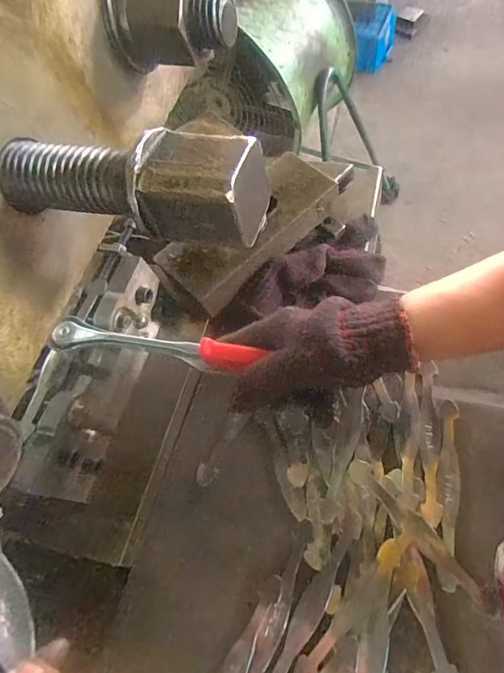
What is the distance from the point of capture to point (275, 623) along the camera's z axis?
0.376 m

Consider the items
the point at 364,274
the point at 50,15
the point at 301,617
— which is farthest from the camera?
the point at 364,274

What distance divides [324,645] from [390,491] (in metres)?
0.121

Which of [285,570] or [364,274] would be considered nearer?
[285,570]

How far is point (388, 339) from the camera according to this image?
30.3cm

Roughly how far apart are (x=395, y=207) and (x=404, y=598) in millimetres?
1372

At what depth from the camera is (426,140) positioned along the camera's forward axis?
1.571 metres

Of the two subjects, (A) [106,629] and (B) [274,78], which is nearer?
(A) [106,629]

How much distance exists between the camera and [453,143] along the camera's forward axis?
1.566 meters

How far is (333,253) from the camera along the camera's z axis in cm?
47.8

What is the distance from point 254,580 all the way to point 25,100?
0.373m

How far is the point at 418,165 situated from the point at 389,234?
34.1cm

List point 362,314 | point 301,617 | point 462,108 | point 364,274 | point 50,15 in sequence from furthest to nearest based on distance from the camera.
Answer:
1. point 462,108
2. point 364,274
3. point 301,617
4. point 362,314
5. point 50,15

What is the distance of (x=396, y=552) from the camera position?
35.9cm

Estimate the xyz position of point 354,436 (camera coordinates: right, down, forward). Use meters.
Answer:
(0.099, 0.089, 0.408)

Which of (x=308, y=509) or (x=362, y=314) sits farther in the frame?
(x=308, y=509)

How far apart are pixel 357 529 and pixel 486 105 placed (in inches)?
76.31

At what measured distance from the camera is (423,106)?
1.689 m

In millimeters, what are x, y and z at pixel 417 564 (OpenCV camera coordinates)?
(134, 177, 351)

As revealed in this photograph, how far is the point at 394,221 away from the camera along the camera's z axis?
146.7 centimetres

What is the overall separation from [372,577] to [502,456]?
0.479ft

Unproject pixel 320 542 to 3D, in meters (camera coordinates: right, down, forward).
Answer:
(0.063, 0.168, 0.384)

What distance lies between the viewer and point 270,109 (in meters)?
0.986
